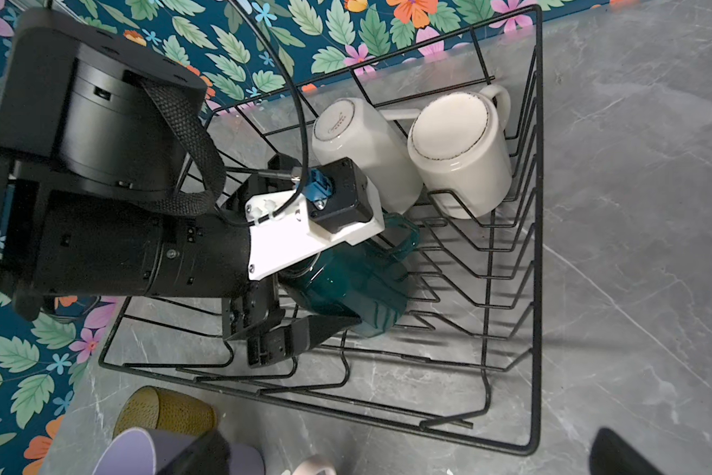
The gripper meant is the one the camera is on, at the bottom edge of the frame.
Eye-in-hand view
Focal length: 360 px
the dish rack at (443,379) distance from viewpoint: 34.0 cm.
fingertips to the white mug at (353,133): 26.9 cm.
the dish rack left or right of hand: Right.
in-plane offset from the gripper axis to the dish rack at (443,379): Right: 4.1 cm, down: 17.1 cm.
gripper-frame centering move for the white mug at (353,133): Left: 4.1 cm, up: 2.4 cm.
